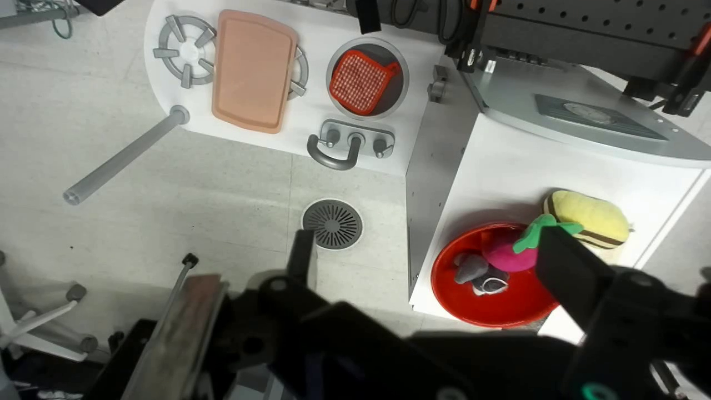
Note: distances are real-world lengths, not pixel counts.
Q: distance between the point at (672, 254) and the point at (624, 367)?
Approximately 1.83 m.
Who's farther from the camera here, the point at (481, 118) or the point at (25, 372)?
The point at (25, 372) is further away.
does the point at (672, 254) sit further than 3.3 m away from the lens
no
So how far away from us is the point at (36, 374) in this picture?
Roughly 2.01 m from the viewpoint.
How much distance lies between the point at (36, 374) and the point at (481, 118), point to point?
About 2.50 m.
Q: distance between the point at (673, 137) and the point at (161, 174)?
It's about 1.55 m.
